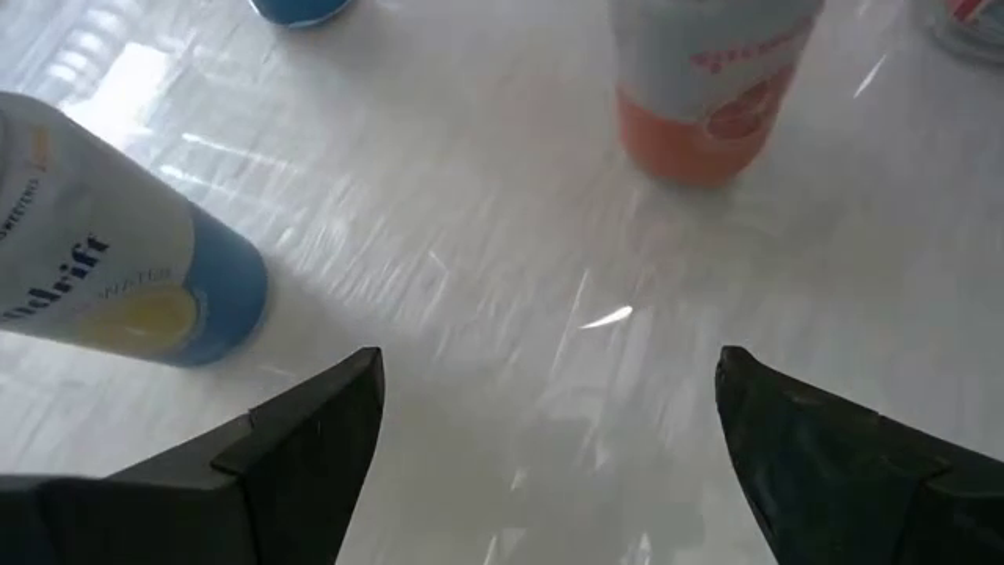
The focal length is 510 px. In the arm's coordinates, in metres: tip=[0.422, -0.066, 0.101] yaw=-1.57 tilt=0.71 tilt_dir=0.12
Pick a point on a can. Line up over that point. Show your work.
Can: at (134, 281)
Going straight down, the gripper lands at: (556, 425)
Offset right in the picture ≈ -0.132 m
Offset up in the picture ≈ 0.037 m
Picture right, in the arm's axes = (cos(yaw), sin(yaw)) = (cos(-1.57), sin(-1.57)) = (0.001, -1.000)
Picture up, in the arm's axes = (-sin(yaw), cos(yaw)) = (1.000, 0.001)
Move = offset right × picture right + offset up × picture up = -0.132 × (0.001, -1.000) + 0.037 × (1.000, 0.001) = (0.037, 0.132) m
Goal = tip + move = (0.422, -0.066) + (0.037, 0.132) = (0.459, 0.066) m
Distance to move = √(0.037² + 0.132²) = 0.137 m
Lined up to begin with (within 0.02 m)? 0.137 ≥ 0.02, so no
